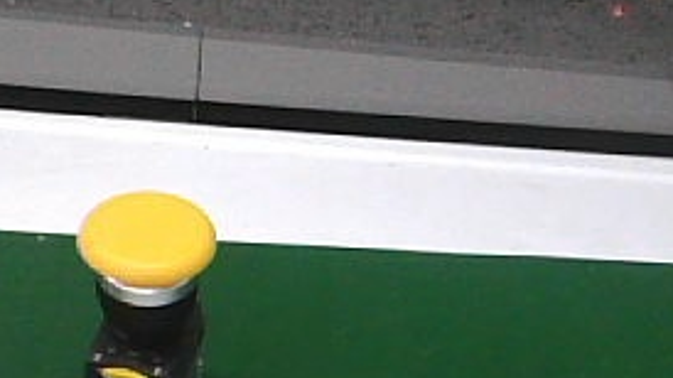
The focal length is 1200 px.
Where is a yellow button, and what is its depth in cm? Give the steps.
Pixel: (143, 239)
Endpoints: (79, 240), (214, 240)
Apparent span = 214 - 79 = 135 px
True span ≈ 3.7 cm
Depth = focal length * true span / apparent span = 1200 * 3.7 / 135 = 32.9 cm
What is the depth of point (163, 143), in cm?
61.0
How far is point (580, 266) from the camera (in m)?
0.46
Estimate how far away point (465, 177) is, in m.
0.62
